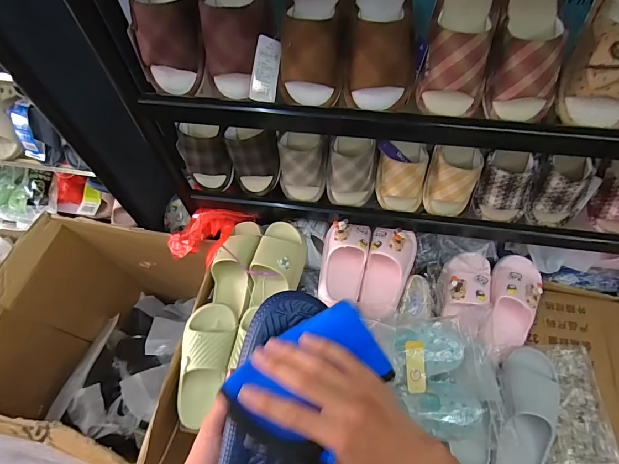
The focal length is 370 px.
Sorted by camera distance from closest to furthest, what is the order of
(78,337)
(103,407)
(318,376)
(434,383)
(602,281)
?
(318,376) < (434,383) < (602,281) < (103,407) < (78,337)

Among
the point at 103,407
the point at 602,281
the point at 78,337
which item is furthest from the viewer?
the point at 78,337

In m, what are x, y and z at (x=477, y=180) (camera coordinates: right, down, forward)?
(0.329, -0.101, 0.717)

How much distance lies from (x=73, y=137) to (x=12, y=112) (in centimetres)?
18.1

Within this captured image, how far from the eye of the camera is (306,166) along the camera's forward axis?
739 millimetres

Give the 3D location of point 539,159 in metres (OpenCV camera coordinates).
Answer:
(0.449, -0.141, 0.713)

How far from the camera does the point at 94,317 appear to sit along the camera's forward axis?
1.159 metres

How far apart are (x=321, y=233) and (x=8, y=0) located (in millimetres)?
681

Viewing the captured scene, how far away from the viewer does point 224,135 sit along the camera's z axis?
76.5 centimetres

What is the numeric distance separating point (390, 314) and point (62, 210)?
3.288 feet

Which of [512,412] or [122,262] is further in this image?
[122,262]

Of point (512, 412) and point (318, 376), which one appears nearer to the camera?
point (318, 376)

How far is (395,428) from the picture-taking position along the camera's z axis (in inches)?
13.27

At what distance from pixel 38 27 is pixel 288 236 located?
58.8 cm

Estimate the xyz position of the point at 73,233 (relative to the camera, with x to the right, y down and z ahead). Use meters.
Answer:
(-0.671, 0.006, 1.040)

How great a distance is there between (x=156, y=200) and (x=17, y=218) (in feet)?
1.368

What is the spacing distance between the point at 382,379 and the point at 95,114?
812mm

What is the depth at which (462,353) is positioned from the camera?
0.655 m

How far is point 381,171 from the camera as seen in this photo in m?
0.757

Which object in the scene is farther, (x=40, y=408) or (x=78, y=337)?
(x=78, y=337)

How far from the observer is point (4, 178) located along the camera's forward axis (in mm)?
1103

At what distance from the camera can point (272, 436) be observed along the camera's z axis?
0.316 metres

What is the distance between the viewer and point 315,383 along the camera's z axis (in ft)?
1.060
